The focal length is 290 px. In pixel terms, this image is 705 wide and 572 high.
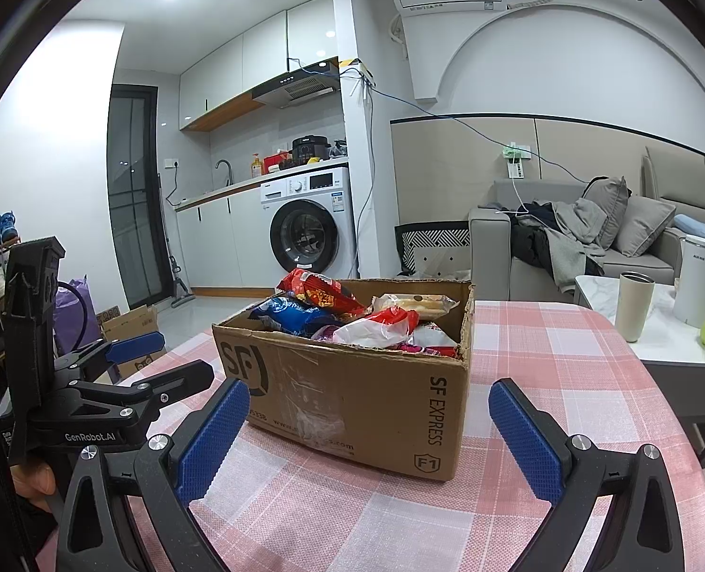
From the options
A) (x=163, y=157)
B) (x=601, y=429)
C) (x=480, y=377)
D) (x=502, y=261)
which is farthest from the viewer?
(x=163, y=157)

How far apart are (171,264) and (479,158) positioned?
2778 mm

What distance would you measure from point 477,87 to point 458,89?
16.0 centimetres

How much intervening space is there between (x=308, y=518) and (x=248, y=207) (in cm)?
214.3

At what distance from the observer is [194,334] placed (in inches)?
68.72

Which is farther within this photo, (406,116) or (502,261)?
(406,116)

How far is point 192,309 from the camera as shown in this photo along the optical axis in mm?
2289

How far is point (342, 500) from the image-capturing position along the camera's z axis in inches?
6.68

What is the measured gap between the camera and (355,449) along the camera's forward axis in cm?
19.3

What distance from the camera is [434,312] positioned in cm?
25.6

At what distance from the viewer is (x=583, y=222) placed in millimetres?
1168

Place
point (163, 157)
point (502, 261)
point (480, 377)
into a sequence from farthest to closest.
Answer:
point (163, 157)
point (502, 261)
point (480, 377)

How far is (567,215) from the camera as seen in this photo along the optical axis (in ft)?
4.030

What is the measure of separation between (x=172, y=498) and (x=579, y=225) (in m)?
1.706

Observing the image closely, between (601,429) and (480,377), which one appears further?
(480,377)

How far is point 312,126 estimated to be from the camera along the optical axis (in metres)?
2.163

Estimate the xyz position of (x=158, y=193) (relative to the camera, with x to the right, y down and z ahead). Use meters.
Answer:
(-1.882, -0.915, 2.264)

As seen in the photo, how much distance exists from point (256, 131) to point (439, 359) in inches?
112.48

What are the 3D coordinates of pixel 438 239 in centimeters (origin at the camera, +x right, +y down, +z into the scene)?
(59.6, -32.9, 197.1)

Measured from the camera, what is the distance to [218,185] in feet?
8.895

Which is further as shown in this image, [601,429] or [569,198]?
[569,198]

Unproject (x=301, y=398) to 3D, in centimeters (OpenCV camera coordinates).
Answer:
(-3.8, 8.1, 19.9)

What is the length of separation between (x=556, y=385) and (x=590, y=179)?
2.038 metres
